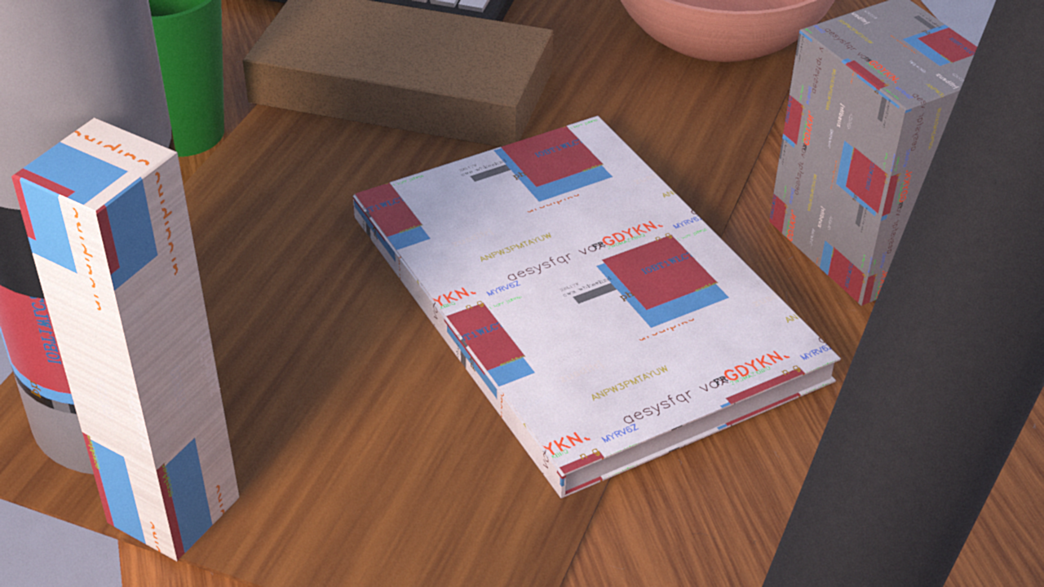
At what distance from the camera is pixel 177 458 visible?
611 mm

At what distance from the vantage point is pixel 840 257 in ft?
2.531

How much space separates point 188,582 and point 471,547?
12.2 centimetres

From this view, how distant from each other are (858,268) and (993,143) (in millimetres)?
453

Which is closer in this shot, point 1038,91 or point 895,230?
point 1038,91

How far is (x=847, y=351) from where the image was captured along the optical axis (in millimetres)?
746

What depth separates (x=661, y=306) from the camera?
74.1 cm

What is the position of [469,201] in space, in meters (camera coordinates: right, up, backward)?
(-0.028, 0.049, -0.801)

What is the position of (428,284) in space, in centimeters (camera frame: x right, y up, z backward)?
(-4.7, 0.4, -75.1)

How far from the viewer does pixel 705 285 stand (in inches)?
29.65

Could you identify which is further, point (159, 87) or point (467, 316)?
point (467, 316)

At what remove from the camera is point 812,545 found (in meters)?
0.387

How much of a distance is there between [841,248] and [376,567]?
29.7 cm

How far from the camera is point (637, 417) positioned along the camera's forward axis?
68.5 centimetres

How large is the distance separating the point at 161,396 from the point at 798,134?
36.0 centimetres

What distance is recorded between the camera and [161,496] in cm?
61.1

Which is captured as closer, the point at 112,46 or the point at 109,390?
the point at 112,46
